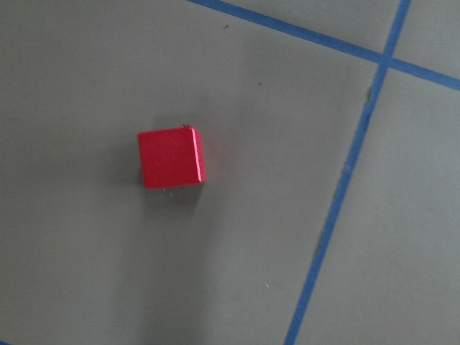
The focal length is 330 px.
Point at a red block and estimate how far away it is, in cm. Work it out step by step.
Location: (171, 152)
Opposite edges: (168, 130), (175, 186)
Apparent span = √((175 - 168)² + (186 - 130)²) = 56 px
Real span ≈ 4.8 cm
Distance from the camera = focal length × real span / apparent span = 330 × 4.8 / 56 = 28.3 cm
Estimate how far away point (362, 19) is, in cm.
32.0
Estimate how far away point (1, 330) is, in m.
0.34
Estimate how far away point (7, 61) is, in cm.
33.1
